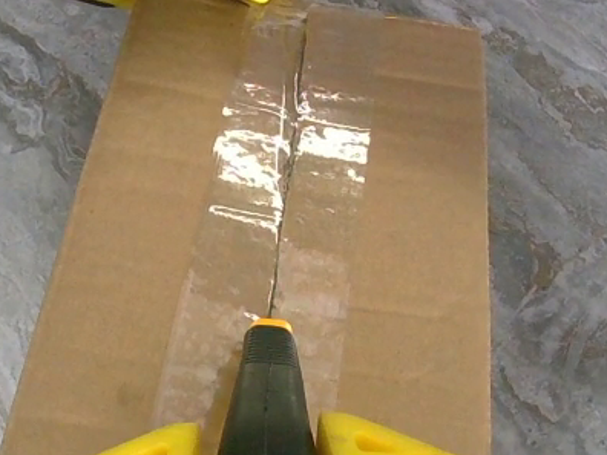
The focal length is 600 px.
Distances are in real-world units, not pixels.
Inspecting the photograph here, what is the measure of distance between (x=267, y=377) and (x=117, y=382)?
0.074 metres

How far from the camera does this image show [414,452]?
0.082 meters

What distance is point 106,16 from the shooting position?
1.328ft

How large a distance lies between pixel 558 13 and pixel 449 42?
0.943 feet

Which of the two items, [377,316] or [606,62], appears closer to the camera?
[377,316]

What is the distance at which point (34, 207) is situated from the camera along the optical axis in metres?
0.347

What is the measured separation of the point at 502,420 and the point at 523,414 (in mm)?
13

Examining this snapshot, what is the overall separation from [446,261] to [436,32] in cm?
9.0

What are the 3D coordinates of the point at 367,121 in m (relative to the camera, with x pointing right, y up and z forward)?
(0.021, 0.036, 0.207)

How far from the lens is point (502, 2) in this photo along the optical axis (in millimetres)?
456

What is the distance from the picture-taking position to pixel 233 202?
0.189 metres

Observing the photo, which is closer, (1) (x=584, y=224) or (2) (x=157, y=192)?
(2) (x=157, y=192)

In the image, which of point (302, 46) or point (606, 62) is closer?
point (302, 46)

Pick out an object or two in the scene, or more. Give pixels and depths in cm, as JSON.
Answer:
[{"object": "black knife", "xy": [269, 388], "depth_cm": 10.0}]

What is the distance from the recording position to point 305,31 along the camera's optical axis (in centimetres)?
22.2

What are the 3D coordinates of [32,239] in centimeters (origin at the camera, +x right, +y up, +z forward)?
(-15.9, -0.7, 34.0)

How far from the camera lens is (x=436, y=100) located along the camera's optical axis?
0.213 meters

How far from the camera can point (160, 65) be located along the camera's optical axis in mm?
205
